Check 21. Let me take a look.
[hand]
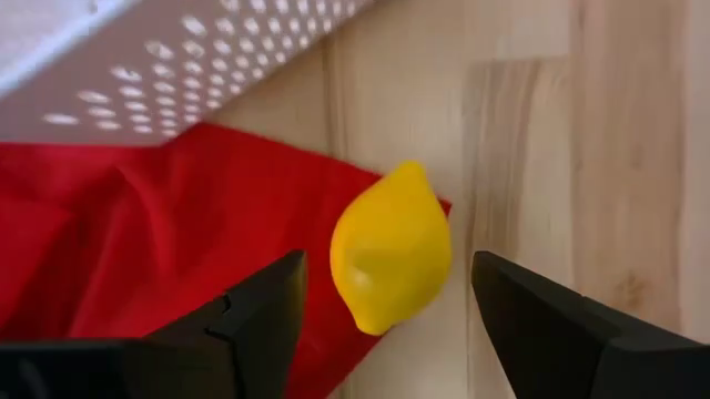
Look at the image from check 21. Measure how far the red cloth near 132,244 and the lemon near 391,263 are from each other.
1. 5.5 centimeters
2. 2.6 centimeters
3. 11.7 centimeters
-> 3. 11.7 centimeters
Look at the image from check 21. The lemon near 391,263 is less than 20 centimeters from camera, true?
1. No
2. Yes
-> 2. Yes
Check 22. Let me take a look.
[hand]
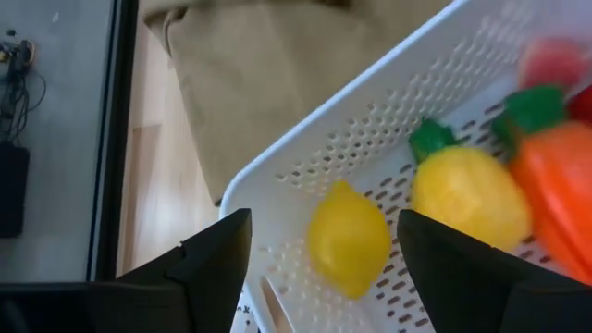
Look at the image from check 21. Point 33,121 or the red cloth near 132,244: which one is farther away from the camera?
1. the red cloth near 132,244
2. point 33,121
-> 1. the red cloth near 132,244
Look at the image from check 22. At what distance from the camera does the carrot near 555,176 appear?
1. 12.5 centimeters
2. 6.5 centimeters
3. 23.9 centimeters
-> 1. 12.5 centimeters
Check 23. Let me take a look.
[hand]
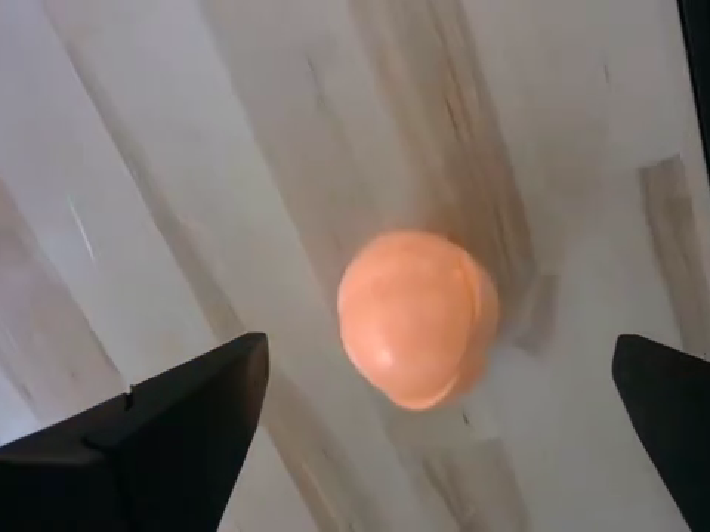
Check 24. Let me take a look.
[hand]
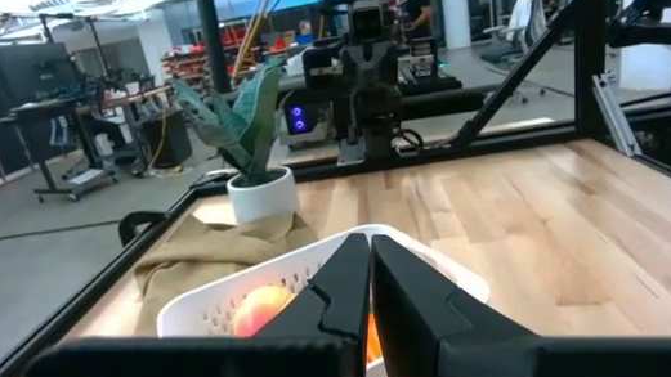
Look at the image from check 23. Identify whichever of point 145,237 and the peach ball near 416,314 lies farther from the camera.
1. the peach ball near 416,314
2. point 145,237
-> 2. point 145,237
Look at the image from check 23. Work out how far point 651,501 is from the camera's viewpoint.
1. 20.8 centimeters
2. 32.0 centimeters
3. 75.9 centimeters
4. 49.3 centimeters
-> 1. 20.8 centimeters
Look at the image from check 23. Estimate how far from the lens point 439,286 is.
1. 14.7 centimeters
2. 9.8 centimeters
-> 1. 14.7 centimeters
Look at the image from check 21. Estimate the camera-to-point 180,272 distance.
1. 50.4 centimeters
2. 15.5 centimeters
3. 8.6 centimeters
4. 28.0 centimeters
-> 2. 15.5 centimeters
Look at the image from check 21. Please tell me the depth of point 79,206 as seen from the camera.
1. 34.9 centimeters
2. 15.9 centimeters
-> 2. 15.9 centimeters
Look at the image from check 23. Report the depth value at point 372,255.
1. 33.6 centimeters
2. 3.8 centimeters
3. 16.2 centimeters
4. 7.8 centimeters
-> 3. 16.2 centimeters
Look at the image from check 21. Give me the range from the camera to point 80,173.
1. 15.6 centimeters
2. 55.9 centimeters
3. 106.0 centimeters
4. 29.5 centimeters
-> 1. 15.6 centimeters
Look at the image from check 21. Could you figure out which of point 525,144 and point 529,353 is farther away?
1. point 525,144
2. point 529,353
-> 1. point 525,144
